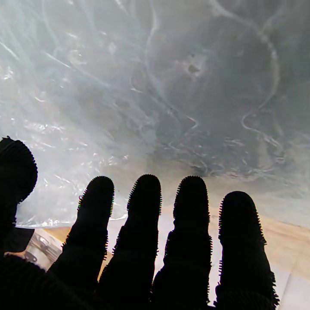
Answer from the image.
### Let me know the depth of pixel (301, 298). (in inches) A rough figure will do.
Around 14 in

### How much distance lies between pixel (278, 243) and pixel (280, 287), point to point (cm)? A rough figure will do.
Around 18 cm

